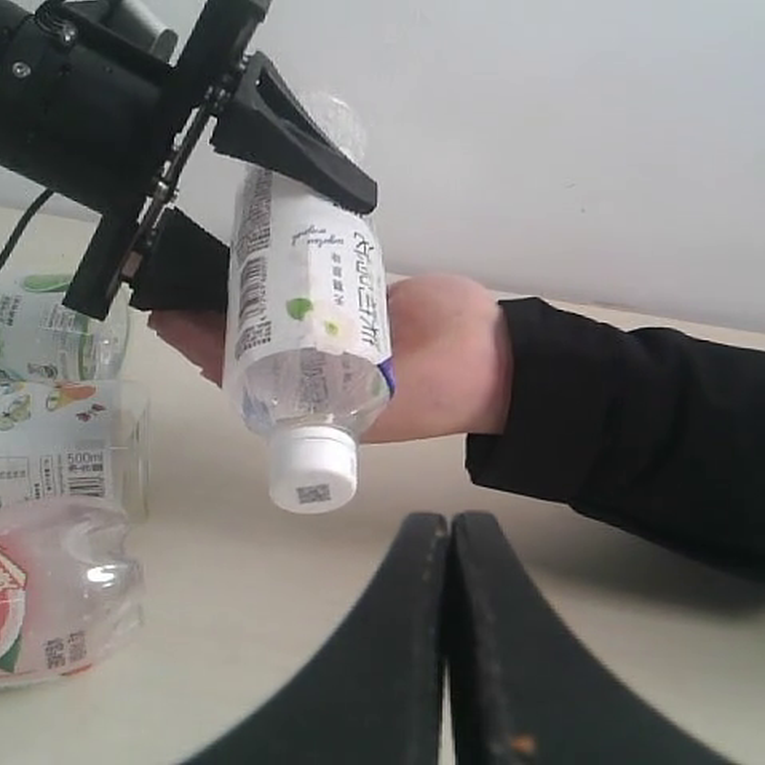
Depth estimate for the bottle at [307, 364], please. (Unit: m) 0.249 m
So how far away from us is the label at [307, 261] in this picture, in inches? 10.8 in
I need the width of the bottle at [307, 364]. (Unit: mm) 54 mm
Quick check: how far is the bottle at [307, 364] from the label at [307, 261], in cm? 4.4 cm
